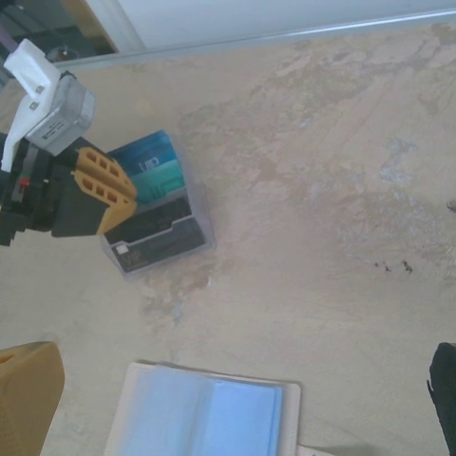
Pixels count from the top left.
What forward advance puts the fingertips level with the holder located at (204, 418), in centimeters? Don't use digits. Answer: thirteen centimetres
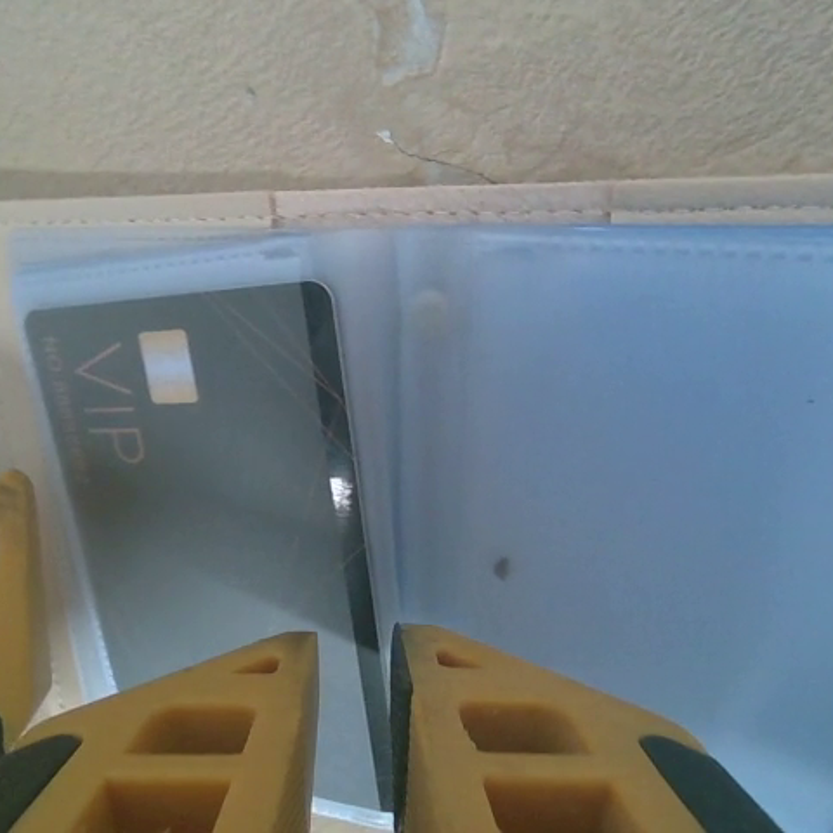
What forward advance puts the fingertips level with the dark credit card located at (203, 504), in centimeters? Don't use digits. Answer: two centimetres
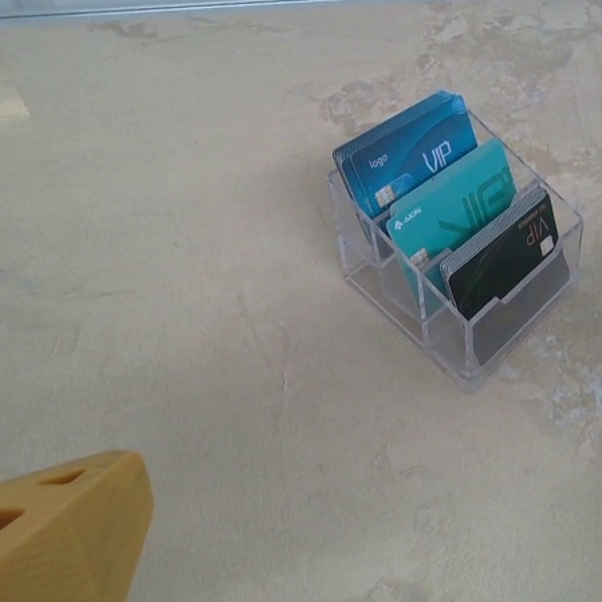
What forward advance puts the fingertips level with the tray located at (495, 350), in centimeters? Don't use digits. Answer: sixteen centimetres
